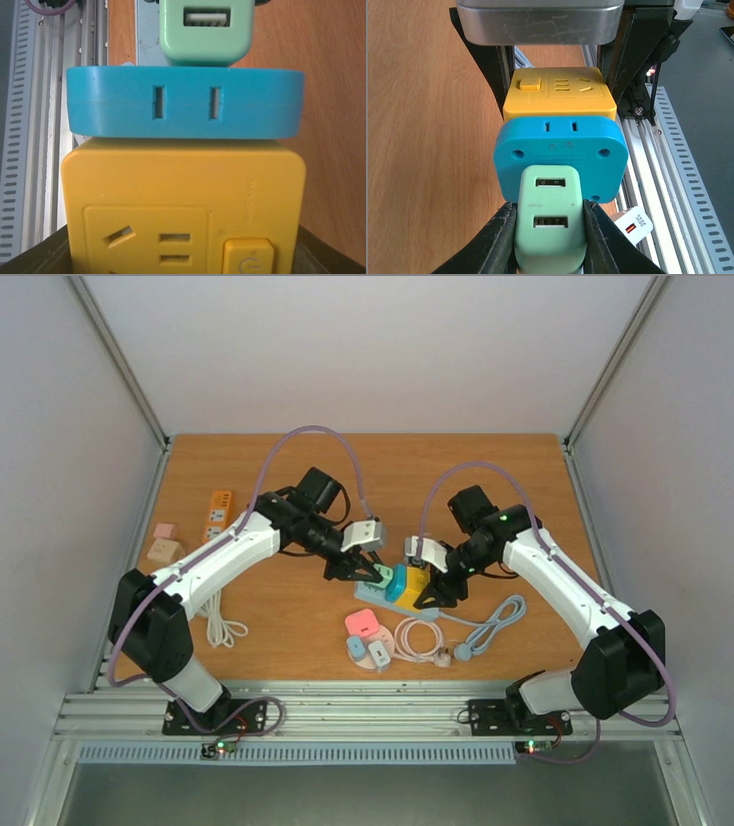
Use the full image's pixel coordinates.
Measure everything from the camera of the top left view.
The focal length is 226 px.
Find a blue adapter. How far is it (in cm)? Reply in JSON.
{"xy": [183, 111], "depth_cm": 5.1}
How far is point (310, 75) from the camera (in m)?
0.253
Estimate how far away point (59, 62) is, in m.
0.330
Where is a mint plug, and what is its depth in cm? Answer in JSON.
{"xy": [206, 31], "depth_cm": 6.0}
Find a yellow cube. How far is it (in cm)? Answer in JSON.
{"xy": [183, 199], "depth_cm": 5.4}
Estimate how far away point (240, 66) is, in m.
0.272
